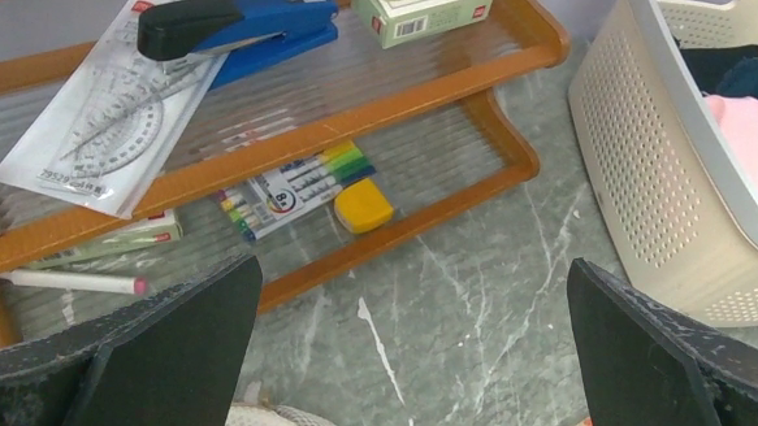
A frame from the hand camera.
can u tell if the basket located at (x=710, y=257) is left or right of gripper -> Hmm, right.
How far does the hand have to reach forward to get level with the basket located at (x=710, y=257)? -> 7 in along the approach axis.
